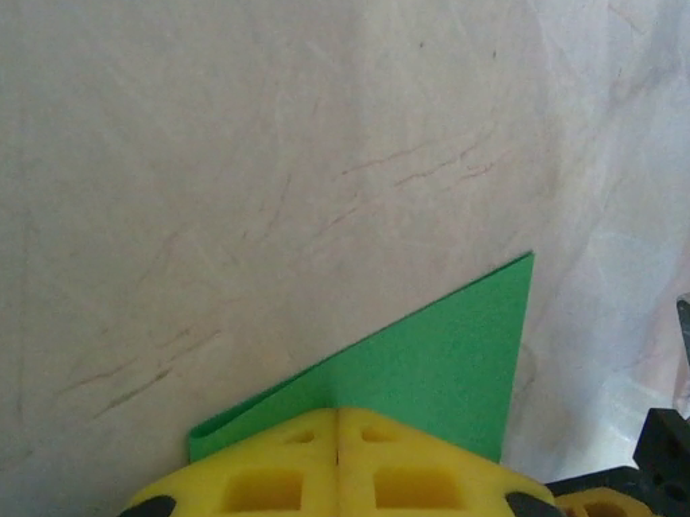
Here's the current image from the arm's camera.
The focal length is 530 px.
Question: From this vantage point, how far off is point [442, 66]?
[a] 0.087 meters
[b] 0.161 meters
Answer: [a] 0.087 meters

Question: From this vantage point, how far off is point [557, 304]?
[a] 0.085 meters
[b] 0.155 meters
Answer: [b] 0.155 meters

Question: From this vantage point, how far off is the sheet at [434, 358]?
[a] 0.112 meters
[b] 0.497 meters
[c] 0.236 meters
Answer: [a] 0.112 meters

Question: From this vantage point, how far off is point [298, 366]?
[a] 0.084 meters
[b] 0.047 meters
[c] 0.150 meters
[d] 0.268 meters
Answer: [a] 0.084 meters

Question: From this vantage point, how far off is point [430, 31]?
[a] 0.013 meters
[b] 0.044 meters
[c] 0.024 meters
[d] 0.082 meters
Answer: [d] 0.082 meters

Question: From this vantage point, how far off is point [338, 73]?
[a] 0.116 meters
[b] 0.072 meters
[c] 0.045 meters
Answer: [b] 0.072 meters

